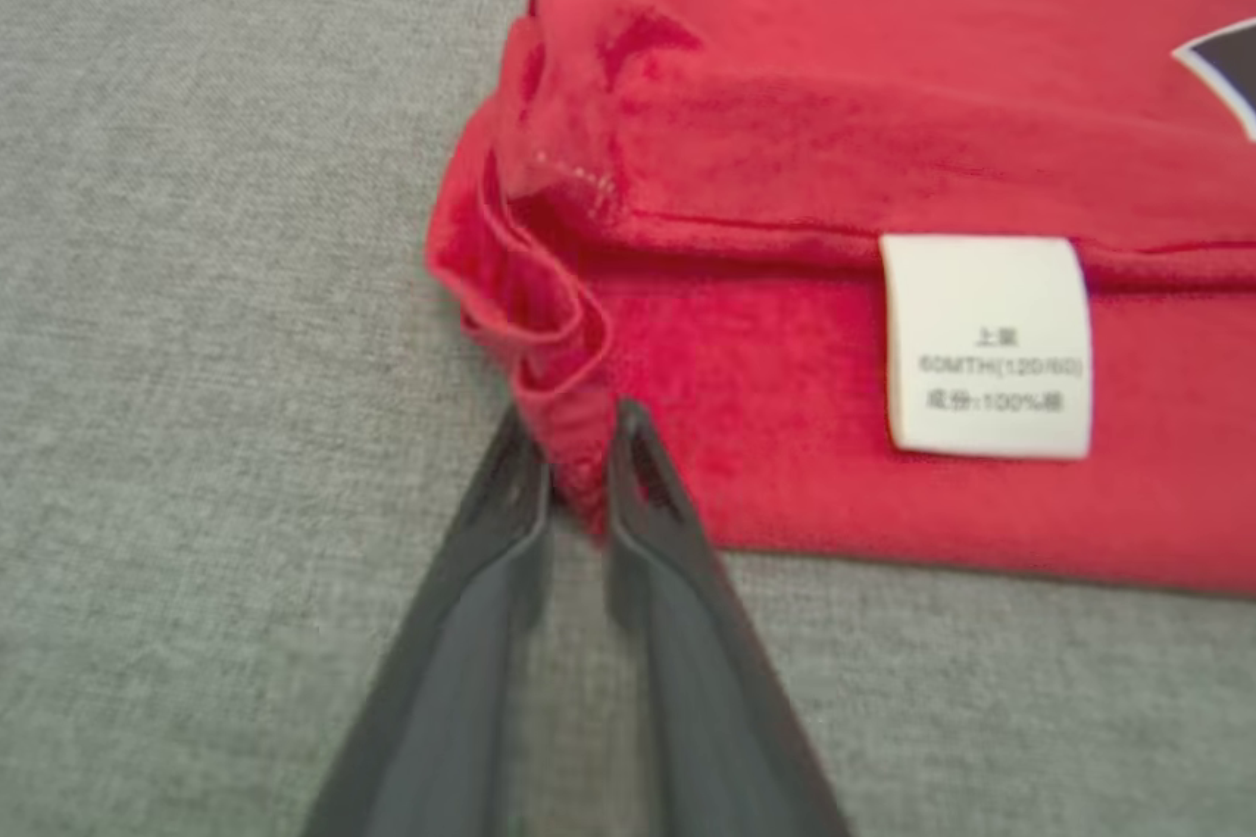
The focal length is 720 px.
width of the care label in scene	2.7 cm
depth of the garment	15.6 cm
